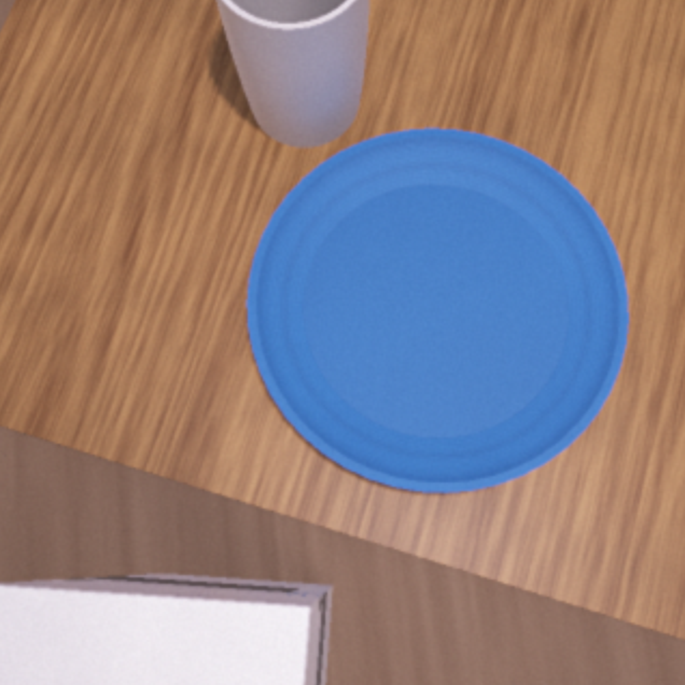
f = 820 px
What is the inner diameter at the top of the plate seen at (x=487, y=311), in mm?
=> 125 mm
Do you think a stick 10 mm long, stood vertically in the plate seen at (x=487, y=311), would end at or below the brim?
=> no
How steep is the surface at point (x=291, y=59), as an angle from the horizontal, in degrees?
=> 89 degrees
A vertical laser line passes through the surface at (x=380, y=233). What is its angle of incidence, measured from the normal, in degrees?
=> 0 degrees
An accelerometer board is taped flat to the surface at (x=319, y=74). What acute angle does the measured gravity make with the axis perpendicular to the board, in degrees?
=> 89 degrees
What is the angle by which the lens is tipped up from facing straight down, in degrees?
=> 15 degrees
